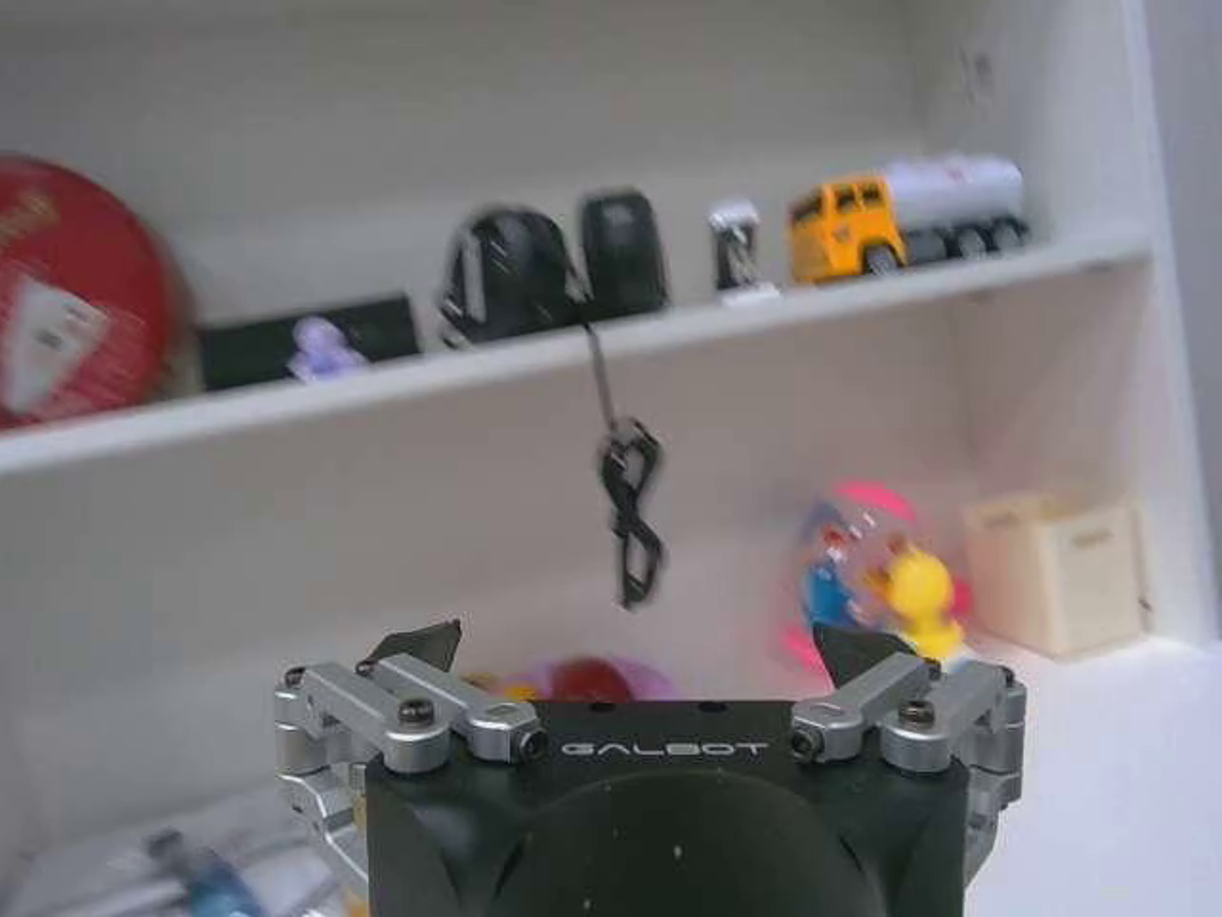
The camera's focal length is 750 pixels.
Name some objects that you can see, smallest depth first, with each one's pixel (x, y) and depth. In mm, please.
1. black cable bundle: [631, 457]; 448 mm
2. purple toy figurine: [323, 350]; 490 mm
3. red round box: [84, 287]; 554 mm
4. black box: [380, 329]; 584 mm
5. yellow toy truck: [900, 216]; 605 mm
6. yellow duck toy: [915, 585]; 618 mm
7. dark red ball: [589, 679]; 626 mm
8. beige storage box: [1054, 577]; 630 mm

